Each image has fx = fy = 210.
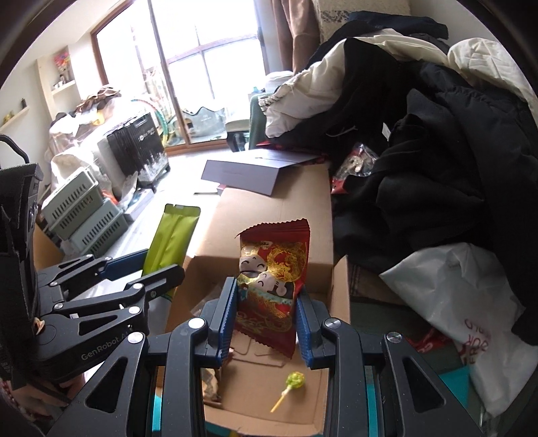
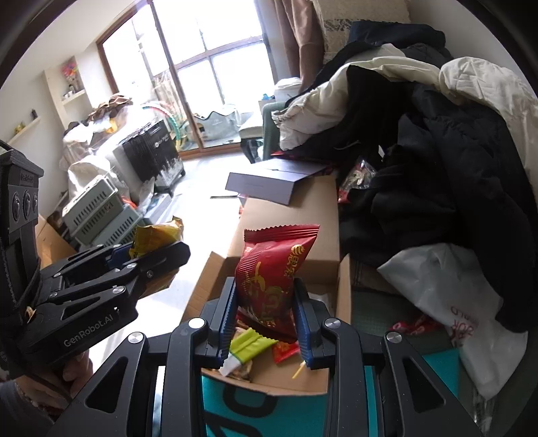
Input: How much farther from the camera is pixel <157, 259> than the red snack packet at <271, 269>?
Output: 2.7 cm
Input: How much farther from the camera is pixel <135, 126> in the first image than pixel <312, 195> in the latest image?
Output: 78.4 cm
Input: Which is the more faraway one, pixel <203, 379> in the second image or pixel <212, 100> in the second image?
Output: pixel <212, 100> in the second image
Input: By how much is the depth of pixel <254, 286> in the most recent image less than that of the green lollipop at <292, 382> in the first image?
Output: 12.3 cm
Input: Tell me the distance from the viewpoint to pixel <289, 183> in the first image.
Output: 41.2 cm
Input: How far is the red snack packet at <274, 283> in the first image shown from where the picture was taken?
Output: 10.8 cm
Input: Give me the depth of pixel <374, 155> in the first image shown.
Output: 30.2 cm
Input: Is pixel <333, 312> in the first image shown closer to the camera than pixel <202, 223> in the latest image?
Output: yes
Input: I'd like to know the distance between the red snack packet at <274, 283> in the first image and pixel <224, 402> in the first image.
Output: 27.1 cm
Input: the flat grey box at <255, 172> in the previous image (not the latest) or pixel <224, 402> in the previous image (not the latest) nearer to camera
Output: pixel <224, 402> in the previous image (not the latest)
